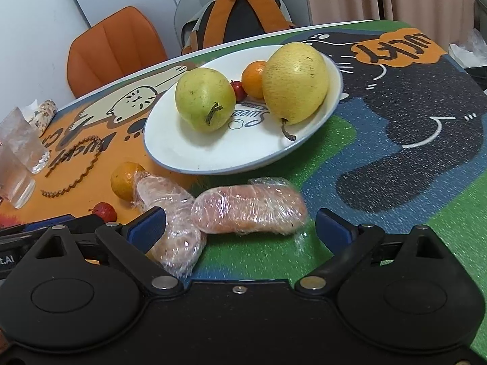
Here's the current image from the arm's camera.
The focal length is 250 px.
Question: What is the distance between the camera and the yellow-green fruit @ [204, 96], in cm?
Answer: 23.0 centimeters

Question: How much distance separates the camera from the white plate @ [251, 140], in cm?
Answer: 23.9 centimeters

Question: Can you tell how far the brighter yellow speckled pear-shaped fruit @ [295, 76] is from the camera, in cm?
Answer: 20.0 centimeters

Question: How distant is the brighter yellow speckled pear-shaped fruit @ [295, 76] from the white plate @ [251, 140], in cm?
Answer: 7.4 centimeters

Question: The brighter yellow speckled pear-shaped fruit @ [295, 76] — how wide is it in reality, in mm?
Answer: 58 millimeters

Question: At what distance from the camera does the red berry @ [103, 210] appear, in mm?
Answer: 218 millimeters

